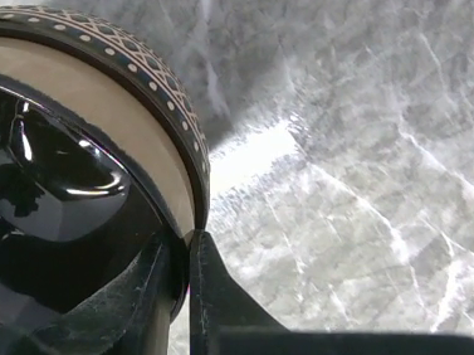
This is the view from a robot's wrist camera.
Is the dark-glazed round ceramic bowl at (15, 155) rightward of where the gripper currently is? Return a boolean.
false
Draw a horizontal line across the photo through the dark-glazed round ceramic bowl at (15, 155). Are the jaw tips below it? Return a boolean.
True.
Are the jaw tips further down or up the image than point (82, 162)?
The jaw tips are further down in the image.
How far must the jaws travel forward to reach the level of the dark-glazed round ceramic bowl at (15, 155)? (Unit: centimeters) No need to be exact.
It's 4 cm.
